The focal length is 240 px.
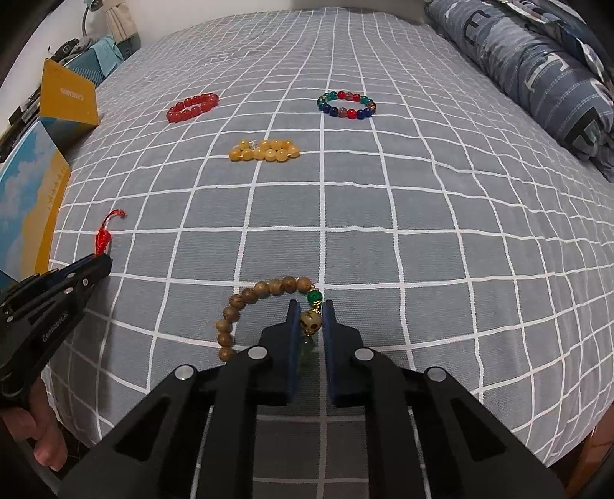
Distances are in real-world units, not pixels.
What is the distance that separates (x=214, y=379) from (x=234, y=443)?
32mm

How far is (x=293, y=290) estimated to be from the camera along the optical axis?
12.8 cm

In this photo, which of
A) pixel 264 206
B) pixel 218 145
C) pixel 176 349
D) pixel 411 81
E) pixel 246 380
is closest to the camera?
pixel 246 380

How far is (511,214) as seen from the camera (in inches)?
6.13

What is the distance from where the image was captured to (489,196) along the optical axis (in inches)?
6.47

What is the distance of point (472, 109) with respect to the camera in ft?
0.83

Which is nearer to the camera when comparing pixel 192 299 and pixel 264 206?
pixel 192 299

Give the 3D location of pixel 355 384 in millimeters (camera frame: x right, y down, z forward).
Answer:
(14, 43, 67)

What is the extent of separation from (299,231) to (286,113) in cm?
15.0

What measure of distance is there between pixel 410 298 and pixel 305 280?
0.202 ft

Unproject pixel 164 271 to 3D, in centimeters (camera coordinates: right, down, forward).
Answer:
(-10.0, 1.4, 13.5)

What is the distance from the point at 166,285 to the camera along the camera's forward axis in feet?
0.43

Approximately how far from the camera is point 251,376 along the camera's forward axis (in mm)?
65

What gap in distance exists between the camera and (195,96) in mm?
258

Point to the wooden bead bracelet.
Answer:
(264,293)

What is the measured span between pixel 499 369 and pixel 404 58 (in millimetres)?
608

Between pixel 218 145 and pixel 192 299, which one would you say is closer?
pixel 192 299

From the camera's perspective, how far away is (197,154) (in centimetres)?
18.7
